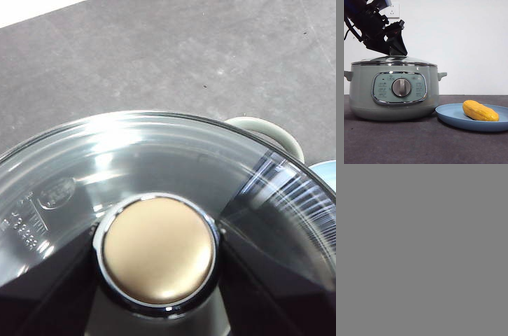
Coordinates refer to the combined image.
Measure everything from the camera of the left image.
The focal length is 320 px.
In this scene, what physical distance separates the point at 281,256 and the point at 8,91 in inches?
15.83

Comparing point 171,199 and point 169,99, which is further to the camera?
point 169,99

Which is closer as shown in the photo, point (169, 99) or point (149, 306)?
point (149, 306)

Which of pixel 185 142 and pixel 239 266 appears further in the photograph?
pixel 185 142

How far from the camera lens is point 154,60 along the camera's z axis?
0.474 meters

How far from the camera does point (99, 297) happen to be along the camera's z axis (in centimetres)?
10.9

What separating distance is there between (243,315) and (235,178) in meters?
0.085

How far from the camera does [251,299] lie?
0.316 ft

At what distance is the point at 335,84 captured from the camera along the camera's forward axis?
46.1 cm

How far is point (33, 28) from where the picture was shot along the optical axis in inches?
19.94

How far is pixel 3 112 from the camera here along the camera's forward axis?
1.314 ft

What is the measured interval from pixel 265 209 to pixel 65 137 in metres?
0.115

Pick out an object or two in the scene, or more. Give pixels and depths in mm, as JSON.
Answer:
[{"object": "lid", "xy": [69, 175], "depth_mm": 175}]

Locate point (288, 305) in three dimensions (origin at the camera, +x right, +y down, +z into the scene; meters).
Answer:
(0.028, 0.032, 0.076)

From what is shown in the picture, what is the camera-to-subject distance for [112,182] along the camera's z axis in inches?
7.17

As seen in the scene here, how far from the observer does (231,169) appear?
0.581 ft

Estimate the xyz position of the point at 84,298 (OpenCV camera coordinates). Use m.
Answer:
(-0.029, 0.046, 0.110)

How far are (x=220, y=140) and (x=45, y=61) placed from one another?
378 millimetres
